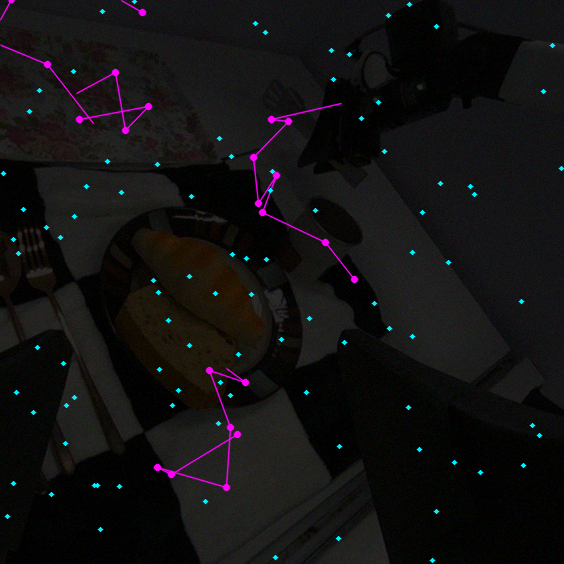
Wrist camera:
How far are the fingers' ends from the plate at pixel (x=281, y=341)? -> ~34.4 cm.
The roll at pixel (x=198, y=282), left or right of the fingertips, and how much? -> Left 1.1 cm.
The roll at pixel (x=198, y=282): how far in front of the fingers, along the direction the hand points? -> ~17.9 cm.
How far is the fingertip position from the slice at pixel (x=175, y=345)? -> ~24.0 cm.
